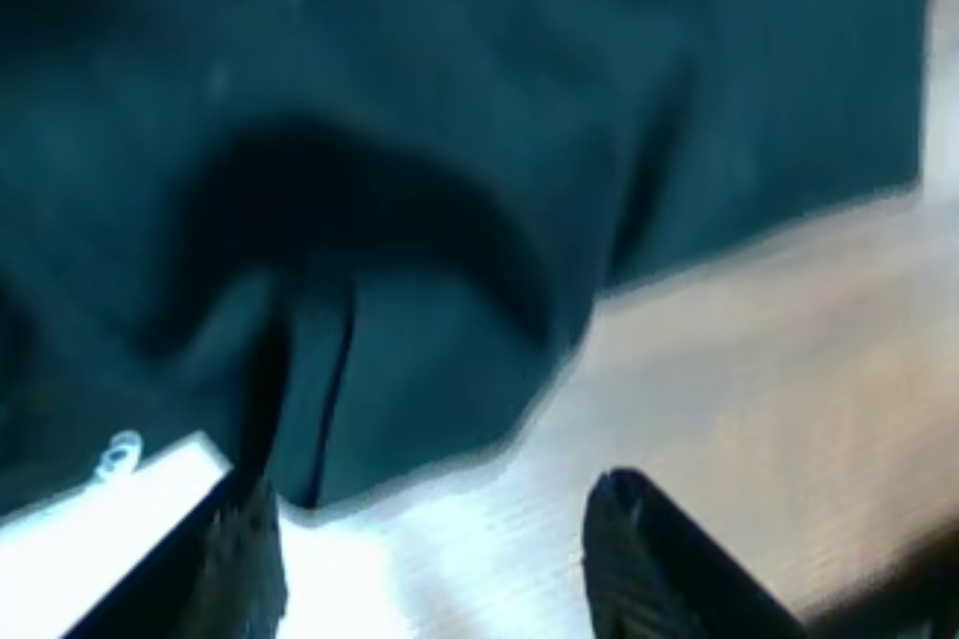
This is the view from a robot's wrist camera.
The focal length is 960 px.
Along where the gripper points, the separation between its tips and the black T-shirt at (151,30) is 8.6 cm.
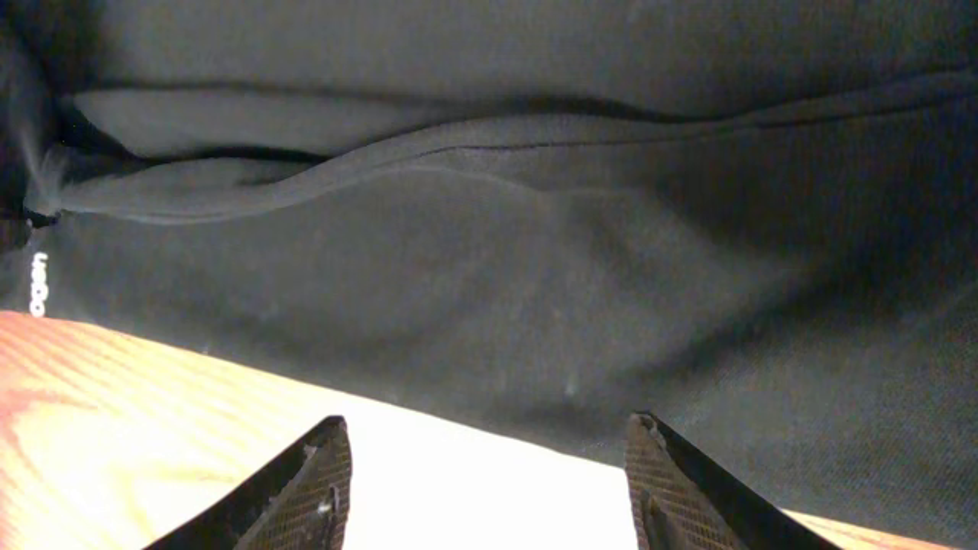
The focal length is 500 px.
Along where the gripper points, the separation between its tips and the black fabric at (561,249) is 8.5 cm.
